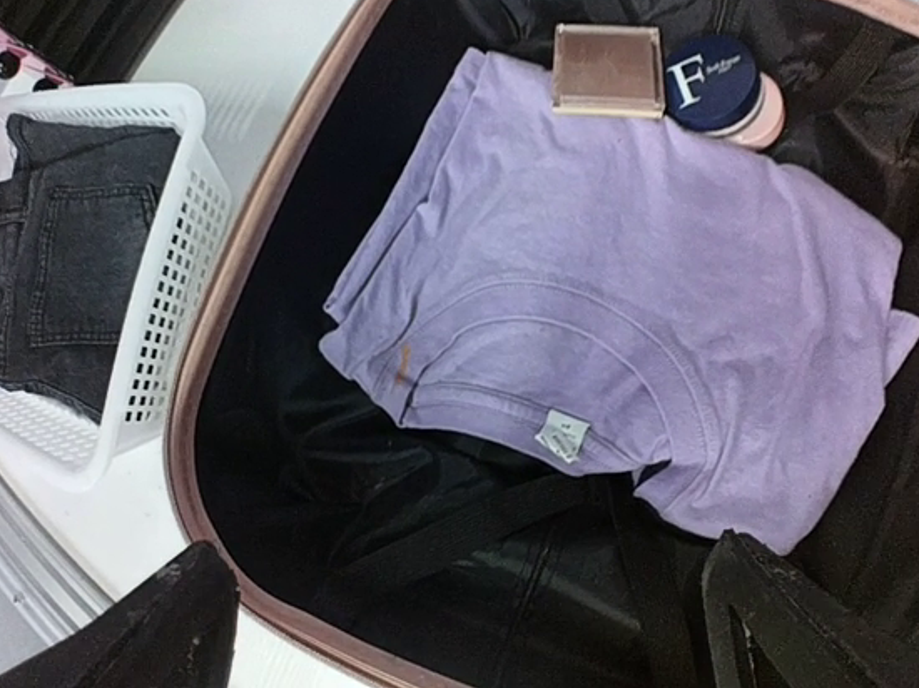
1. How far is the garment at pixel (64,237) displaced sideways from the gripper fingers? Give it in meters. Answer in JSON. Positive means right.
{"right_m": -0.304}
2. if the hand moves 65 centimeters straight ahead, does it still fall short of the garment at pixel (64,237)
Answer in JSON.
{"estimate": false}
